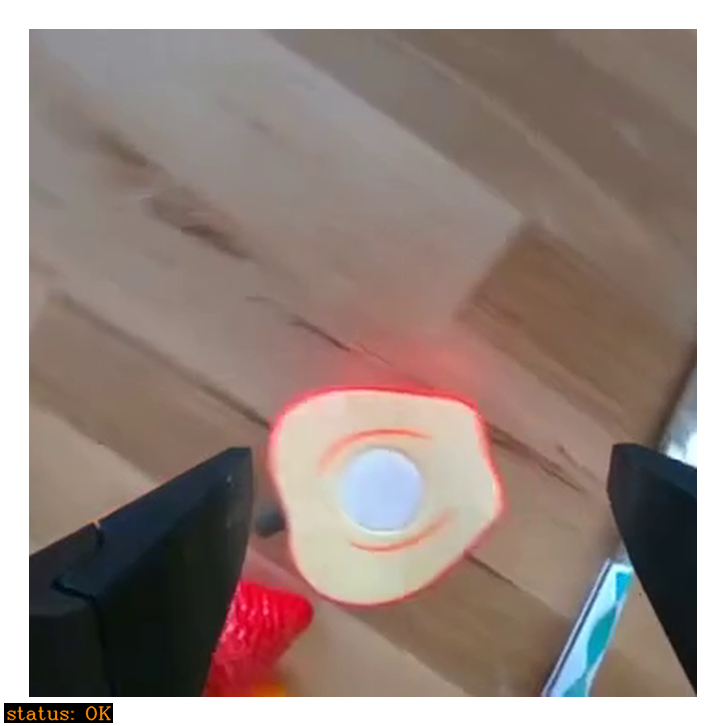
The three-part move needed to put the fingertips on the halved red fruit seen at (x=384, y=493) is 0.4 in left, 0.9 in down and 1.0 in forward.
